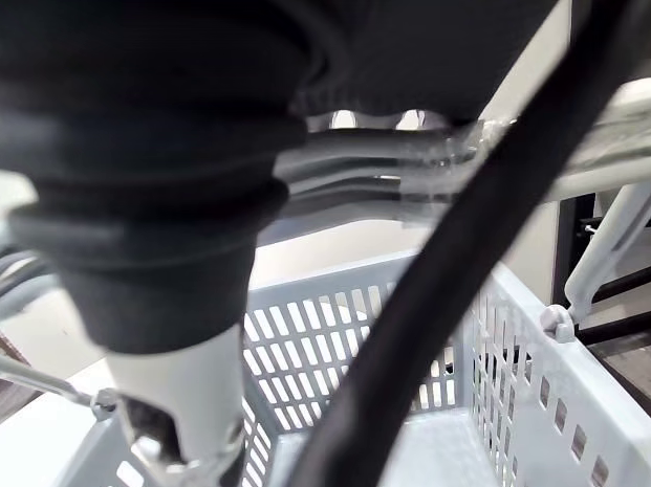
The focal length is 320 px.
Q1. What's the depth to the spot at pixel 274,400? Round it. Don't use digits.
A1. fourteen inches

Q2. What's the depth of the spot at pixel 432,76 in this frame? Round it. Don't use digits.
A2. three inches

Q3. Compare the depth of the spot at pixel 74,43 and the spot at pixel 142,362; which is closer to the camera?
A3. the spot at pixel 74,43

